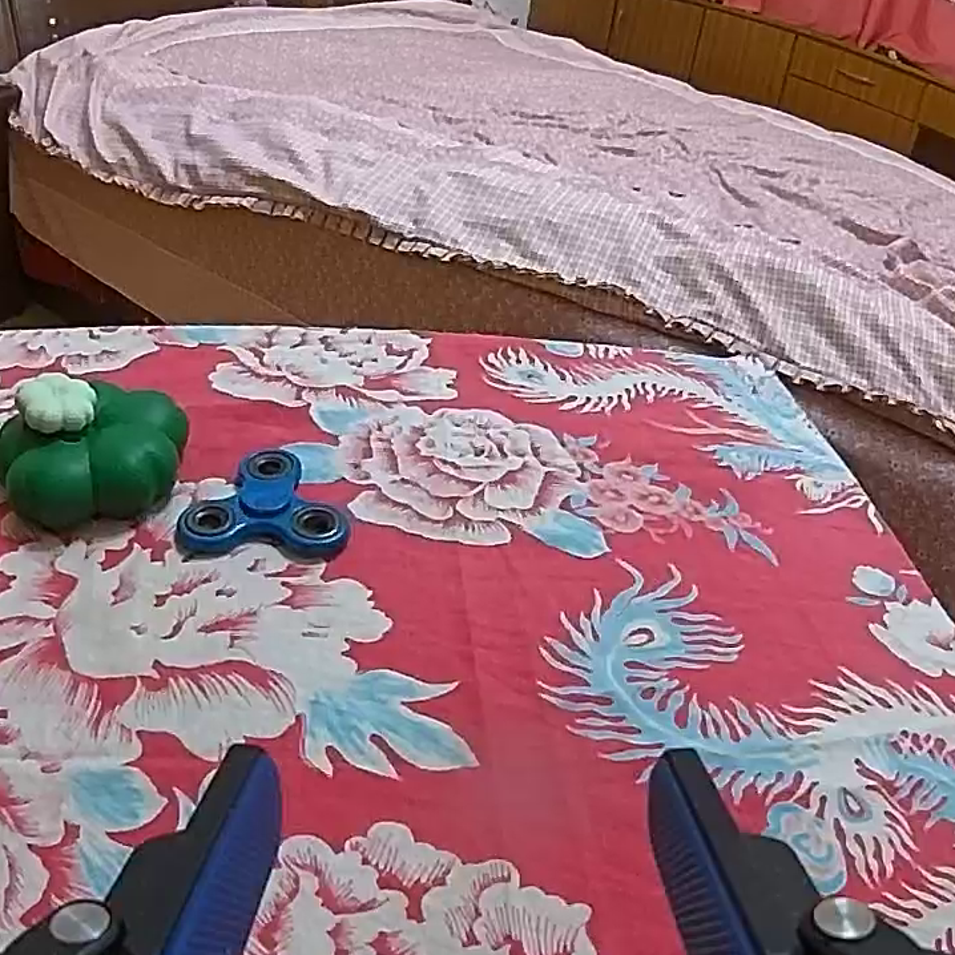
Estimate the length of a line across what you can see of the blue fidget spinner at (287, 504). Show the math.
Physical span: about 6.0 cm
Edge pixels: (200, 501), (338, 506)
Apparent span = sqrt((338 - 200)^2 + (506 - 501)^2) = 138 px
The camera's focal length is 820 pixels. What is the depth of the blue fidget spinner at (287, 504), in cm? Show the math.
Distance from the camera = focal length * physical span / apparent span = 820 * 6.0 / 138 = 35.7 cm
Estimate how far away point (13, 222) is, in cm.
142.0
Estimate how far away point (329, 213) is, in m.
0.96
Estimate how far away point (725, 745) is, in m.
0.29
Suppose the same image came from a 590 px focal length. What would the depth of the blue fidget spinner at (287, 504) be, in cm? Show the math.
Distance from the camera = focal length * physical span / apparent span = 590 * 6.0 / 138 = 25.7 cm
